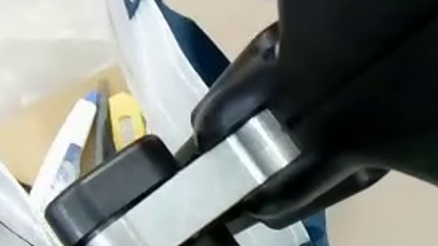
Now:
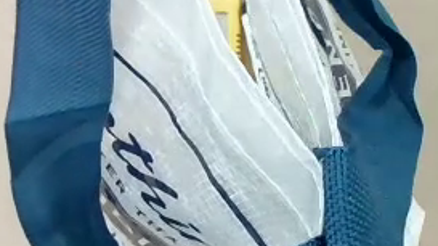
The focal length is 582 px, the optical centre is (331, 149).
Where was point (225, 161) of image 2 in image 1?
out of view
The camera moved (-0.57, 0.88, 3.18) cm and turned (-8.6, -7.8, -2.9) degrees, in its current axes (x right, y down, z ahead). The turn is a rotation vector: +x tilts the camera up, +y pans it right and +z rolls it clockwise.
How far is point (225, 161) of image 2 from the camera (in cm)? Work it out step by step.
Match in image 1: out of view, so can't triangulate
Estimated depth: about 11.6 cm
